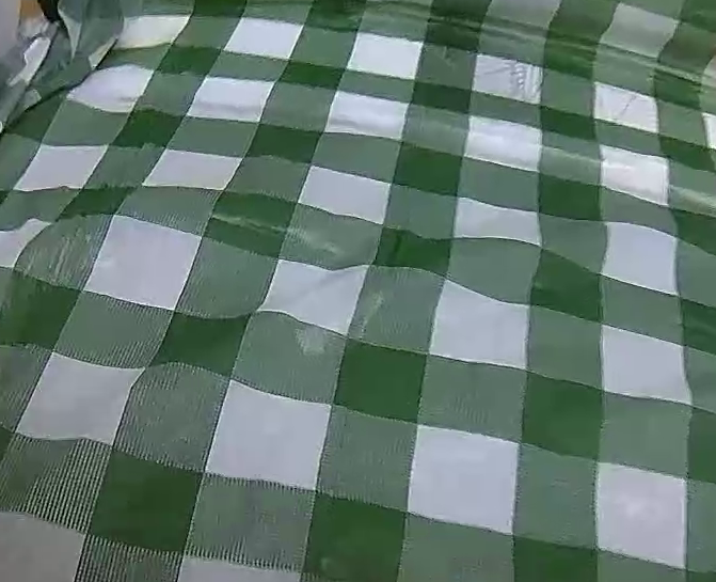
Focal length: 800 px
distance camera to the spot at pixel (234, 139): 0.333 meters
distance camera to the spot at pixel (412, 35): 0.402 meters
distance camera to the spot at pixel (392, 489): 0.231 meters
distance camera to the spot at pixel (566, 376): 0.267 meters
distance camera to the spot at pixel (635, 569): 0.224 meters
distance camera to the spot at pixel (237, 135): 0.335 meters
